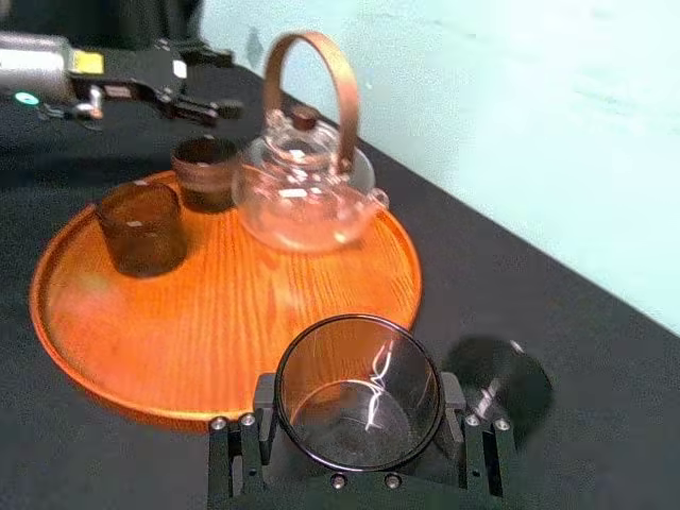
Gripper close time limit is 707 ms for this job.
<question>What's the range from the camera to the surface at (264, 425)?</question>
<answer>6.2 inches</answer>
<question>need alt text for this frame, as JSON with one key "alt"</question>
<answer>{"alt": "Robot gripper holding a dark glass cup beside a round wooden tray with a glass teapot and two more cups, with another robot arm at upper left"}</answer>
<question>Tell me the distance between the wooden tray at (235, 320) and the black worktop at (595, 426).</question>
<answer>11.0 inches</answer>
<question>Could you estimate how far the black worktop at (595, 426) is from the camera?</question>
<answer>11.6 inches</answer>
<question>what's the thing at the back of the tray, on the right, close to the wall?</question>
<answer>It's a clear glass teapot with an arched handle over the top.</answer>
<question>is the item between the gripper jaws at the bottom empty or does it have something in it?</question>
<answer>It looks empty.</answer>
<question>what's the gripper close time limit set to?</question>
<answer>707 ms</answer>
